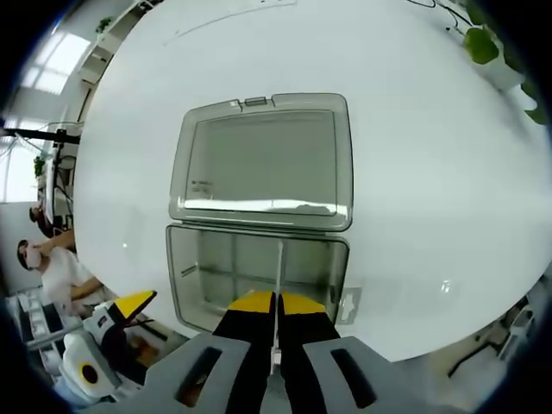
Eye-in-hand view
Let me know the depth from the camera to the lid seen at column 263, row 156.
Relative to the camera, the lid seen at column 263, row 156 sits at a depth of 0.149 m.
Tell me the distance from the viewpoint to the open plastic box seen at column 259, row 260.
Relative to the camera, the open plastic box seen at column 259, row 260 sits at a depth of 0.179 m.
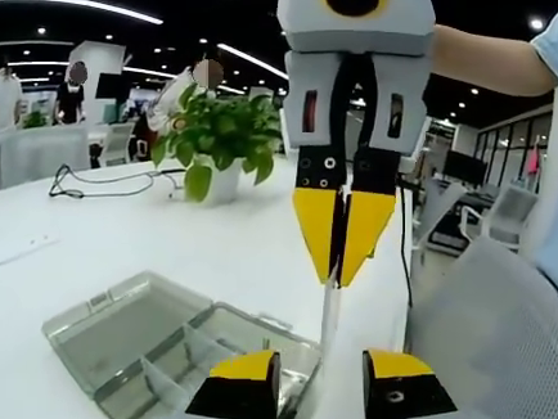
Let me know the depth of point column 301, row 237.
Relative to the camera, point column 301, row 237 sits at a depth of 0.571 m.
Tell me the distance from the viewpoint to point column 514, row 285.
Relative to the camera, point column 514, row 285 sits at a depth of 0.186 m.
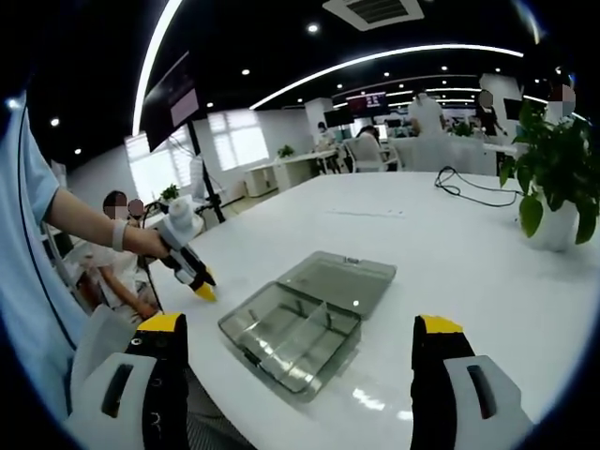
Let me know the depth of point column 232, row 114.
Relative to the camera, point column 232, row 114 sits at a depth of 4.585 m.
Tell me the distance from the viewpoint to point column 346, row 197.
Relative to the camera, point column 346, row 197 sits at a depth of 0.761 m.
